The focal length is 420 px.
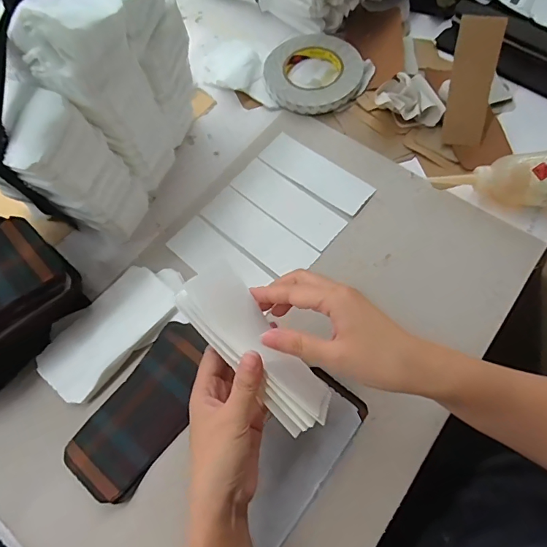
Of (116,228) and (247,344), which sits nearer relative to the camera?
(247,344)

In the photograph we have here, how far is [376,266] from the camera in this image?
0.483m

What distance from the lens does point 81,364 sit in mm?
427

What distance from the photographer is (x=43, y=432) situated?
1.318 feet

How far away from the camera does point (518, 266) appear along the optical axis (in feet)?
1.516

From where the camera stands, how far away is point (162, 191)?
0.528 meters

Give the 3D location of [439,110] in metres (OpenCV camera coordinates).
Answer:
(0.211, -0.207, 0.532)

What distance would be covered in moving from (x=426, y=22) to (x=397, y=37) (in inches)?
3.20

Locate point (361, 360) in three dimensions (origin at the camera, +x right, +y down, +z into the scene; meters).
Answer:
(0.064, 0.063, 0.308)

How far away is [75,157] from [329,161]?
293 millimetres

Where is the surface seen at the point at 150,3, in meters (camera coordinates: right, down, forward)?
(-0.114, -0.252, 0.387)

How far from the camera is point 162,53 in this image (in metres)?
0.421

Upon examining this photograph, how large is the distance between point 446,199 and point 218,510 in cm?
40.8

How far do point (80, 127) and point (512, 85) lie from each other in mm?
551

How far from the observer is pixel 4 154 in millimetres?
338

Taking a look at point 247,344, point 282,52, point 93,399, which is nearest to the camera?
point 247,344

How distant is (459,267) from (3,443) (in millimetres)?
495

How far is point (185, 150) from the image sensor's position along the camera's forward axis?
1.837ft

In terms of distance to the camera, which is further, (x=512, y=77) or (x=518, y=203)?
(x=512, y=77)

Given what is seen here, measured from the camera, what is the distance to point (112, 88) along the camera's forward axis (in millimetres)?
366

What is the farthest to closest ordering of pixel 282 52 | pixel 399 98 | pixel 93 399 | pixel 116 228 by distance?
pixel 282 52, pixel 399 98, pixel 116 228, pixel 93 399

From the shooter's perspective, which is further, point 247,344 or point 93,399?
point 93,399

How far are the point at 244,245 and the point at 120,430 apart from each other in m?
0.231
